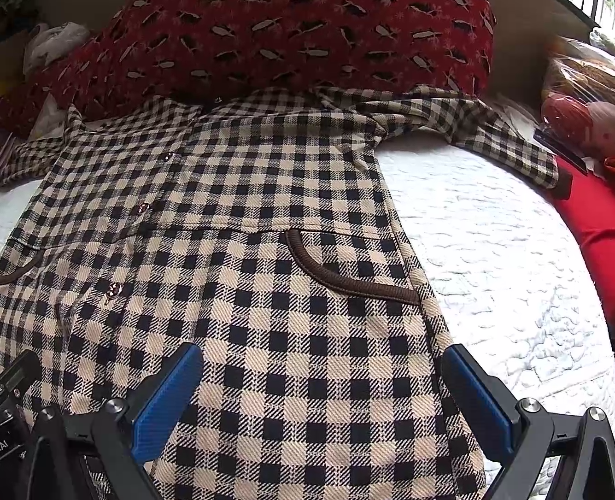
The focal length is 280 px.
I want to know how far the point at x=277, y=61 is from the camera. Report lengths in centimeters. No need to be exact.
40
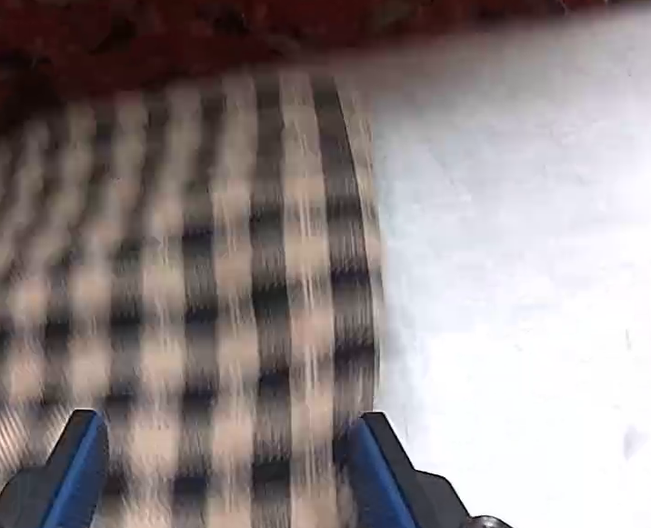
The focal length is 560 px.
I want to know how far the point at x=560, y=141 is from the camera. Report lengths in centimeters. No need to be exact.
25
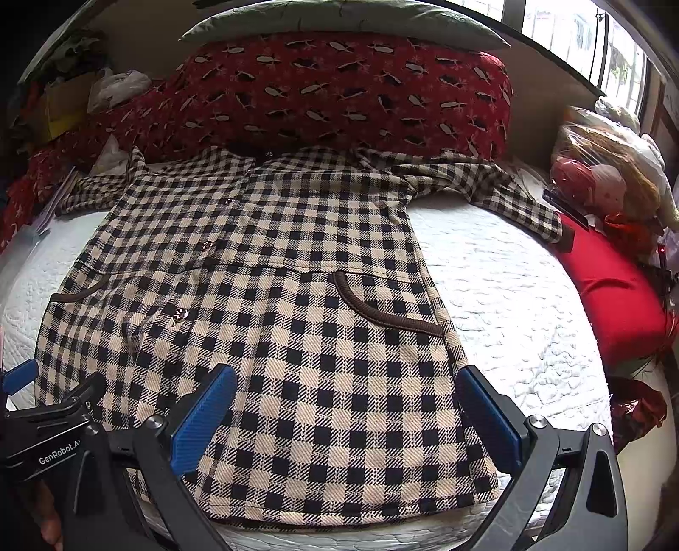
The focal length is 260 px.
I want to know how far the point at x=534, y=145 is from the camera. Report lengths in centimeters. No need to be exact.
56
